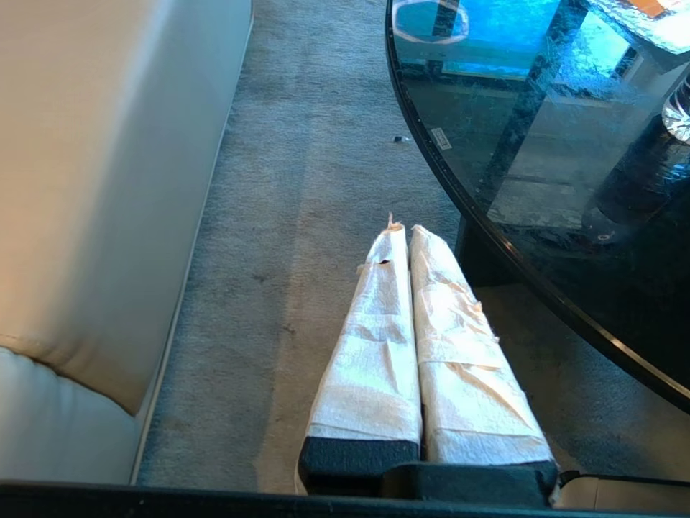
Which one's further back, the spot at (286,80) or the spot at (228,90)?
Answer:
From the camera's viewpoint, the farther of the spot at (286,80) and the spot at (228,90) is the spot at (286,80).
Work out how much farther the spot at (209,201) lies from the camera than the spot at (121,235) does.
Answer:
Subtracting the depth of the spot at (121,235) from that of the spot at (209,201) gives 47.7cm.
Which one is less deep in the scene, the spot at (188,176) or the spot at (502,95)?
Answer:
In this photo, of the spot at (188,176) and the spot at (502,95), the one closer to the camera is the spot at (502,95).
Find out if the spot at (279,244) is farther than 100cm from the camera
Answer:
no
